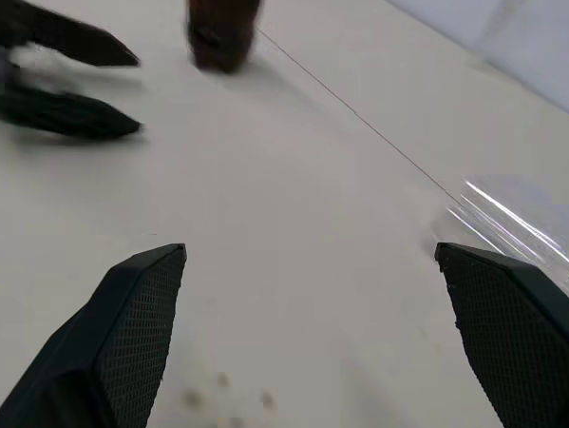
which one closer to camera, the spot at x=468, y=273 or the spot at x=263, y=84?
Answer:
The spot at x=468, y=273
Depth reading at the spot at x=179, y=268?
Answer:
Roughly 0.098 m
Looking at this photo, what's the depth of the spot at x=231, y=25?
Answer:
Roughly 0.319 m
How far is the spot at x=158, y=352 from where the picture was taken?
Answer:
Roughly 0.080 m
